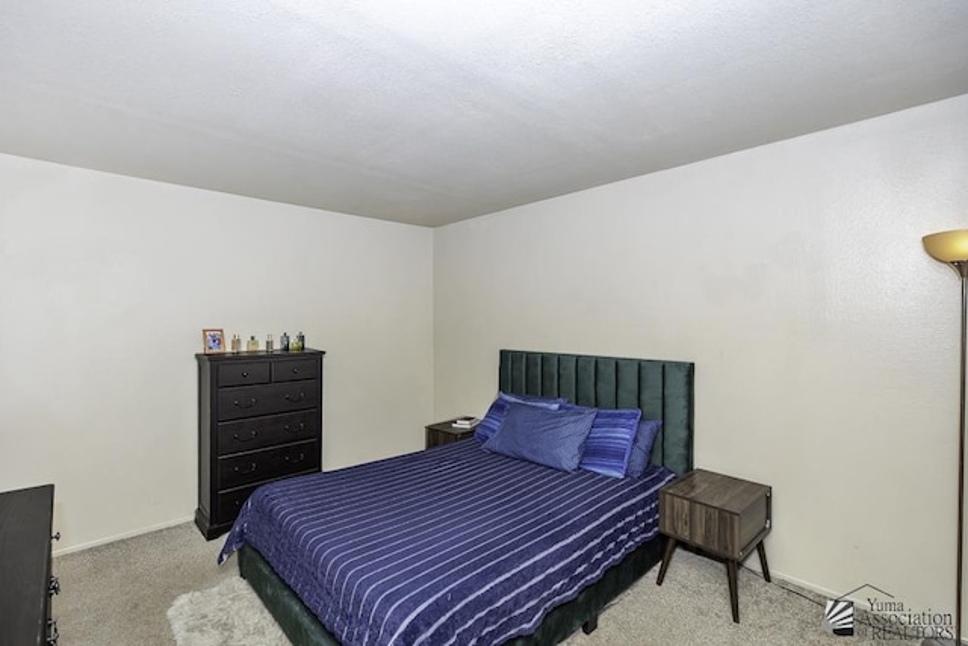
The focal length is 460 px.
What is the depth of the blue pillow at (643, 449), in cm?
296.9
